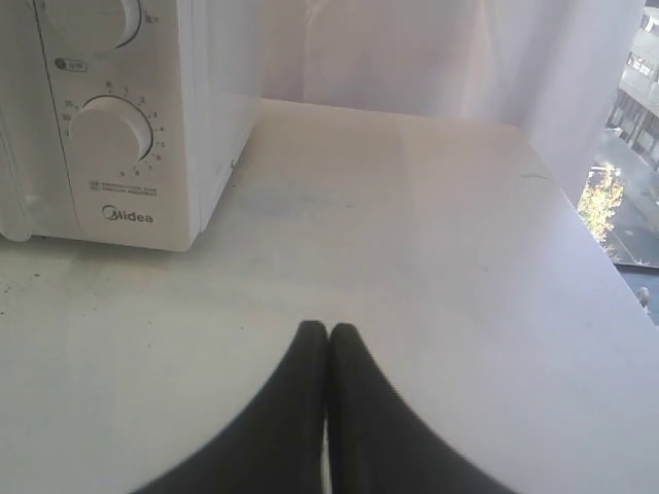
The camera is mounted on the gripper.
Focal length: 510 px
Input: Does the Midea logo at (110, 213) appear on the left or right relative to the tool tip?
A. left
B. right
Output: A. left
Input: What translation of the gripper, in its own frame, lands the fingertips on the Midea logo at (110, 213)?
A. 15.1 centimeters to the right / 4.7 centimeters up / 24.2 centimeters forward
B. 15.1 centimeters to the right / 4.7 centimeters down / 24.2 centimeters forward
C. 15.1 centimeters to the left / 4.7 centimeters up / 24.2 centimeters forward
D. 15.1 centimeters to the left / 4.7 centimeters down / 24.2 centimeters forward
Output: D. 15.1 centimeters to the left / 4.7 centimeters down / 24.2 centimeters forward
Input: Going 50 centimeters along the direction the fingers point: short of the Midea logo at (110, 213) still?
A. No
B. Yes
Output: A. No
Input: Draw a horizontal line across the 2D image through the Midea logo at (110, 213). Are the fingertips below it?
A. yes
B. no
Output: A. yes
